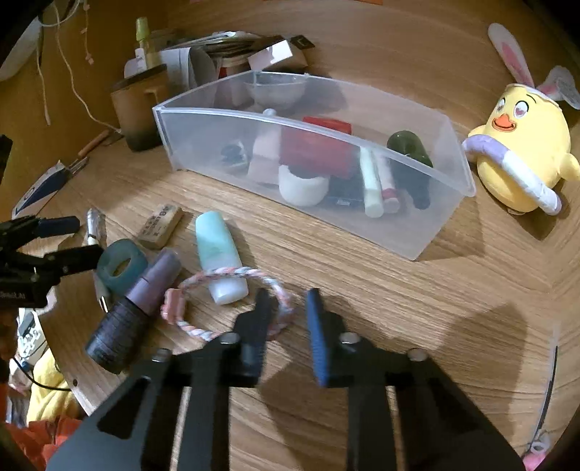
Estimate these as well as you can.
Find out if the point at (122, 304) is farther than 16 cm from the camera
no
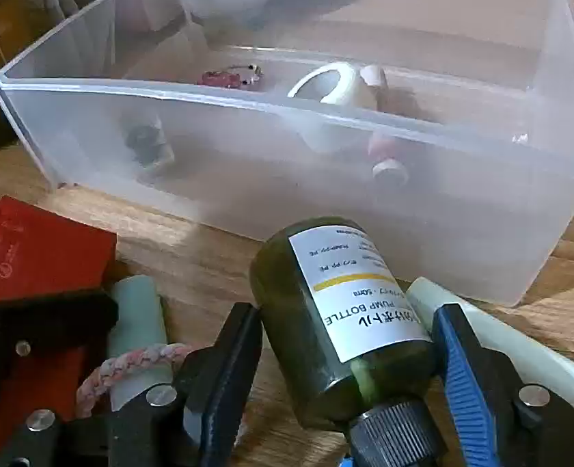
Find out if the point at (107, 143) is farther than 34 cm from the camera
no
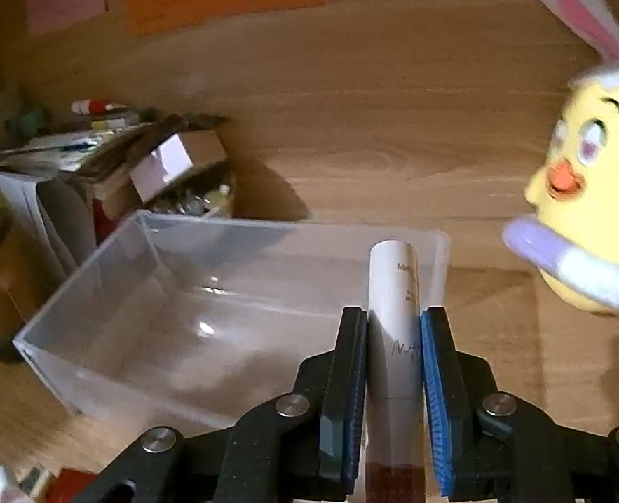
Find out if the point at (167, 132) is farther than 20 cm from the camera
yes
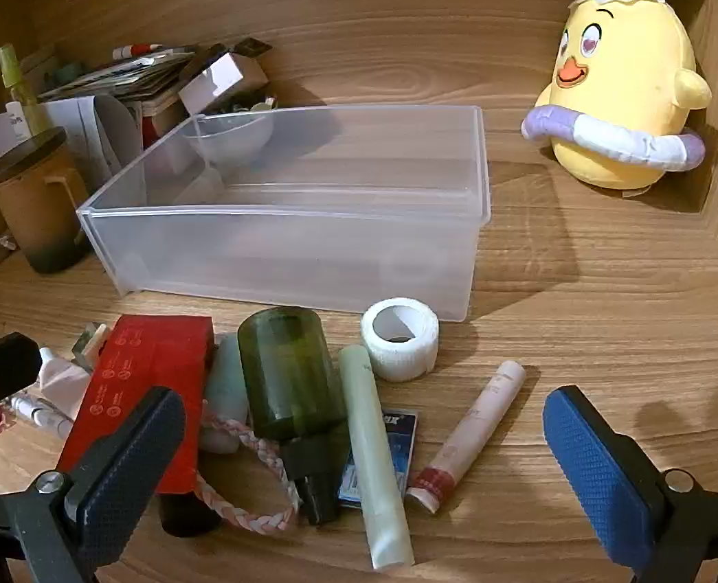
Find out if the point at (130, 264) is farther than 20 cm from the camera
yes
